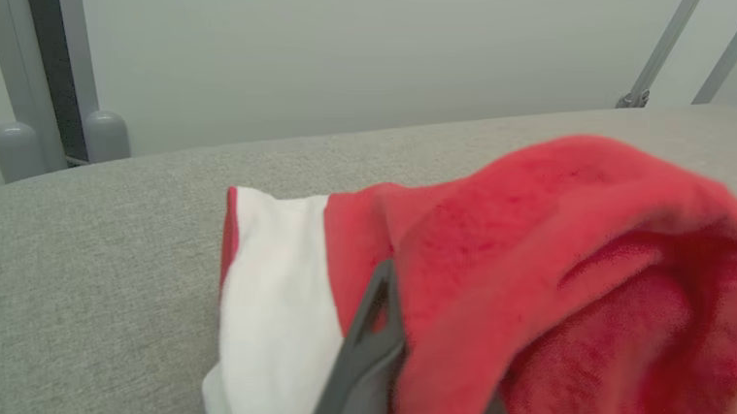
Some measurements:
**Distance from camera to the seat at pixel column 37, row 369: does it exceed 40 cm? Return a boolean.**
False

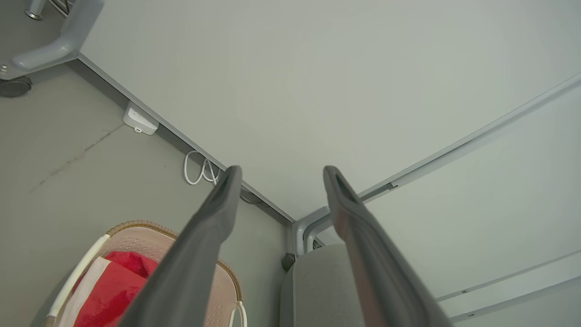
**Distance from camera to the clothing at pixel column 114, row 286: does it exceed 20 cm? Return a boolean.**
True

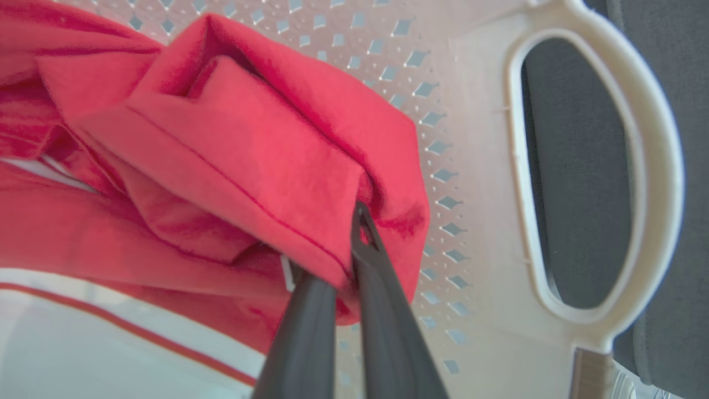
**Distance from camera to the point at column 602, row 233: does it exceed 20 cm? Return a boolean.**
True

